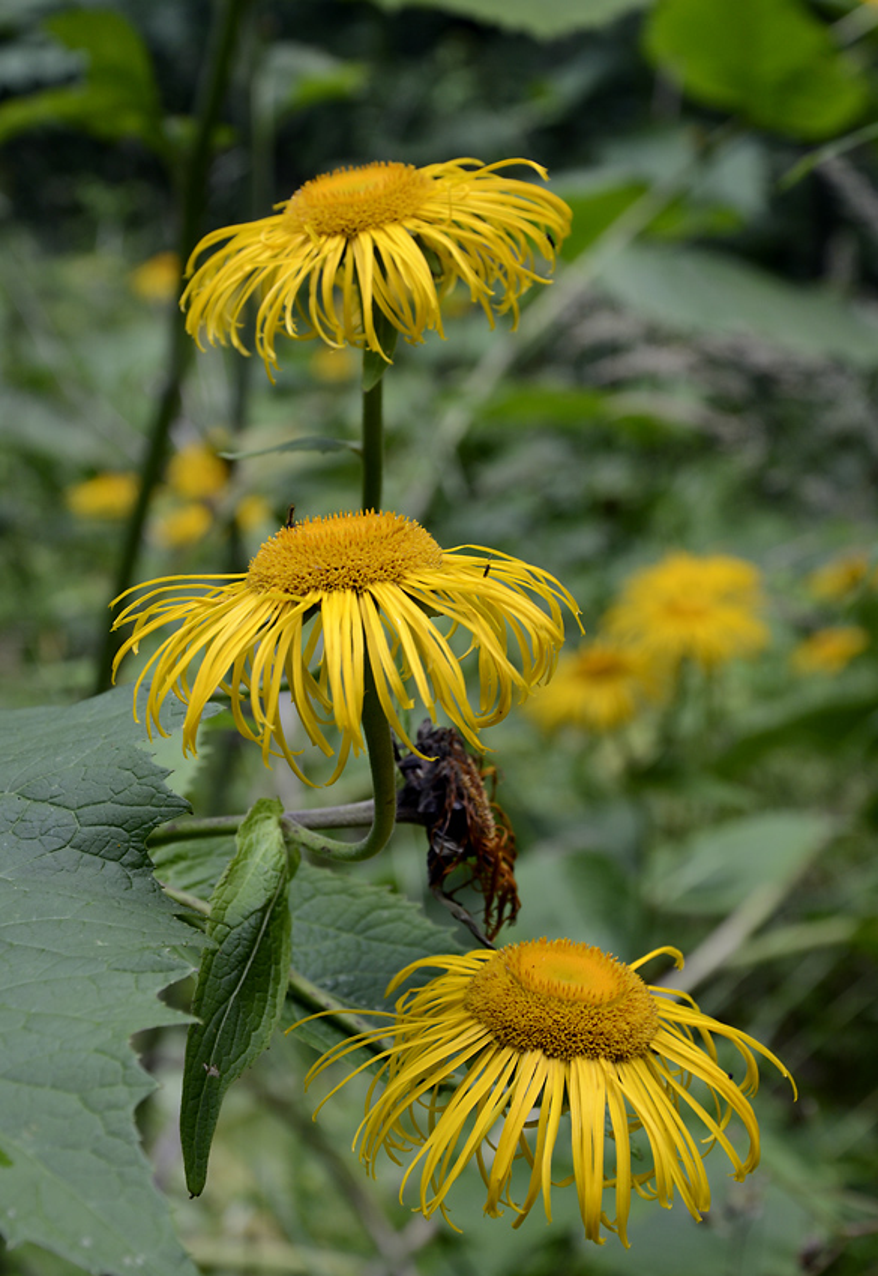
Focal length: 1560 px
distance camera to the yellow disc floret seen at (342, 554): 22.8 cm
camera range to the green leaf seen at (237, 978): 22.4 cm
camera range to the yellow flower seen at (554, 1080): 22.7 cm
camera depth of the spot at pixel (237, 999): 22.4 cm
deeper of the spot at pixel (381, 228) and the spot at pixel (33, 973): the spot at pixel (381, 228)
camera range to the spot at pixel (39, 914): 22.6 cm
